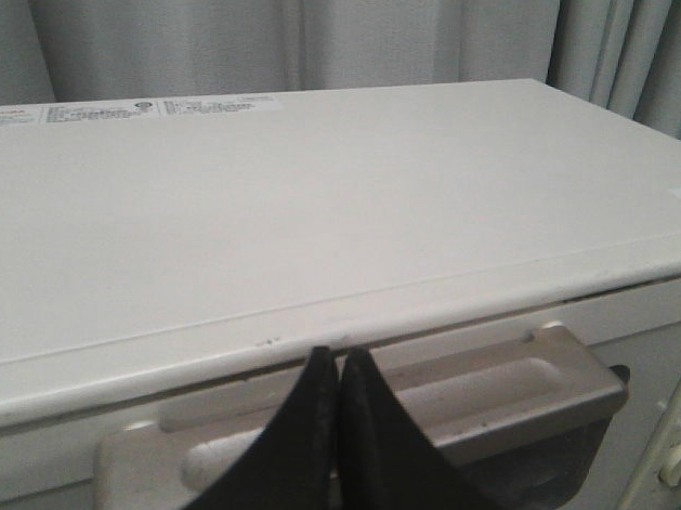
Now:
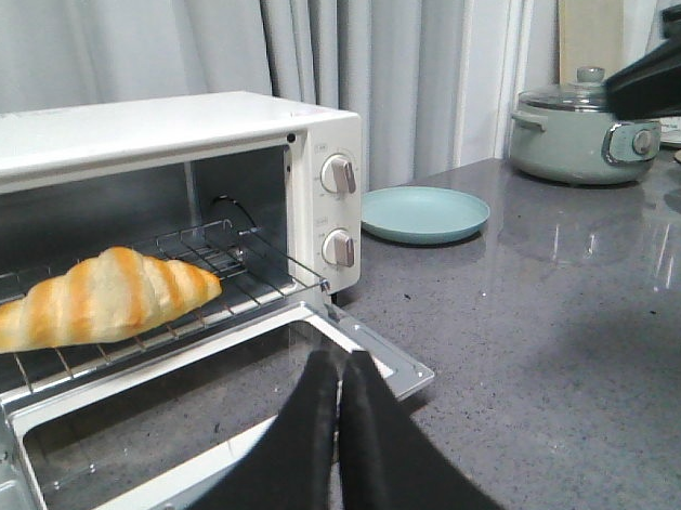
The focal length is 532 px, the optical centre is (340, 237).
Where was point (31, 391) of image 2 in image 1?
out of view
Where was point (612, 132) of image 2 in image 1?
out of view
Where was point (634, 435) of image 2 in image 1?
out of view
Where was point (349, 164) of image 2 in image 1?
out of view
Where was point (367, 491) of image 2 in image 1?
on the gripper
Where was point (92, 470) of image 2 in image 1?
out of view
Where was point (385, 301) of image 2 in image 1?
out of view
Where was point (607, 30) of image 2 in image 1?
out of view
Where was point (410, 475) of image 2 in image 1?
on the gripper
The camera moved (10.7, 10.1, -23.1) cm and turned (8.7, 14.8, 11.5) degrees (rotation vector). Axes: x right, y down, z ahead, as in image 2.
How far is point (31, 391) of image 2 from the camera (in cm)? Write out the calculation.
Match in image 1: out of view, so can't triangulate
Estimated depth ≈ 36.3 cm
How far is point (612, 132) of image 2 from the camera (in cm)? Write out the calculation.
Match in image 1: out of view, so can't triangulate
Estimated depth ≈ 80.9 cm
